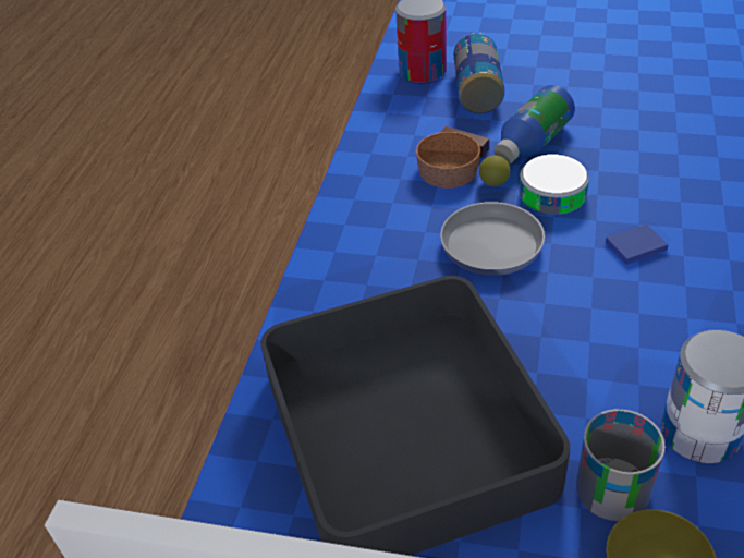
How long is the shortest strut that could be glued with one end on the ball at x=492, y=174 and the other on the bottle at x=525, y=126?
approximately 0.6 centimetres
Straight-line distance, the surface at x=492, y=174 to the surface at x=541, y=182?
approximately 6.5 centimetres
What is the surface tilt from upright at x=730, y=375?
approximately 90°
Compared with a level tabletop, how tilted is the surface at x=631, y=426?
approximately 90°
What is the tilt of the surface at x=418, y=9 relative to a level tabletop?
approximately 0°
